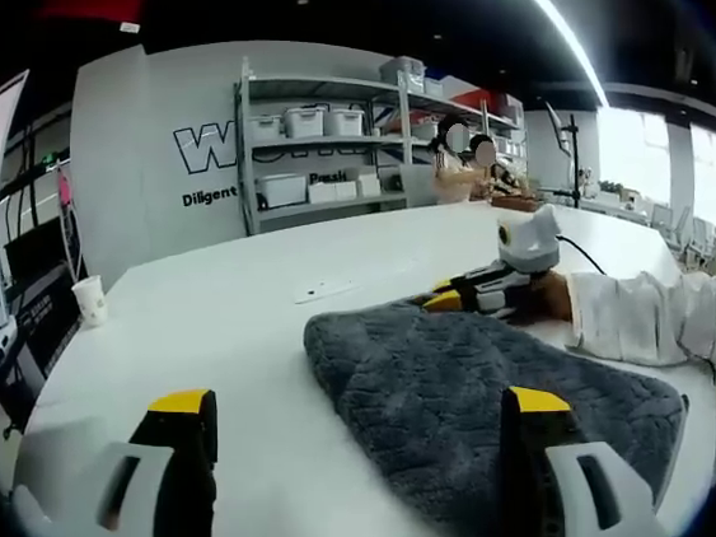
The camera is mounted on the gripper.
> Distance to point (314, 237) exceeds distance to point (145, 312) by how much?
The range offset of point (314, 237) beyond point (145, 312) is 42.2 centimeters.
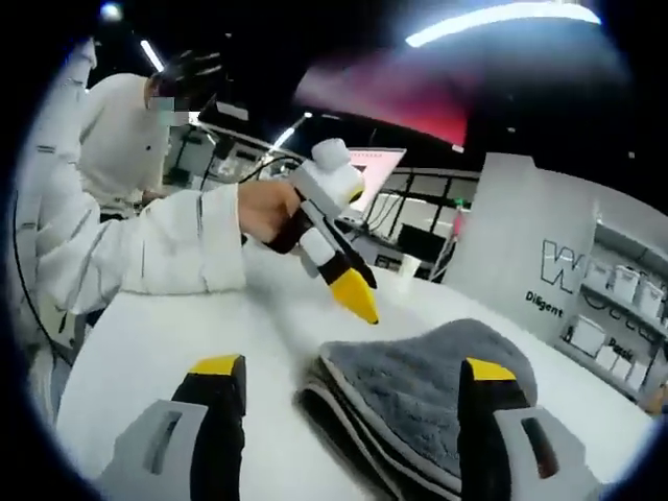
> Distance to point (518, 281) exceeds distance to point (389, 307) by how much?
The range offset of point (518, 281) beyond point (389, 307) is 159.7 centimeters.
